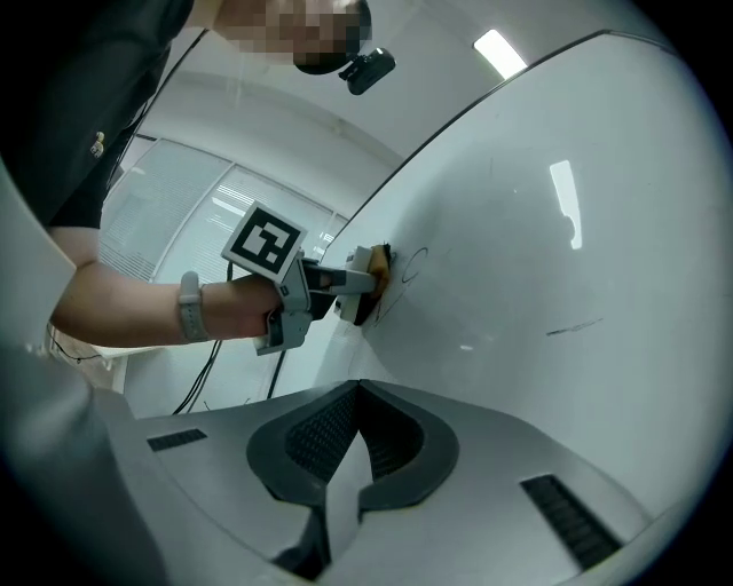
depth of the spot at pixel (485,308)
approximately 0.112 m
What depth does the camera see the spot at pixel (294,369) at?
approximately 0.498 m
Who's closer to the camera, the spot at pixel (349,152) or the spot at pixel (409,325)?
the spot at pixel (409,325)
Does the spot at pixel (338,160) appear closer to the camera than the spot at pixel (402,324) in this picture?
no
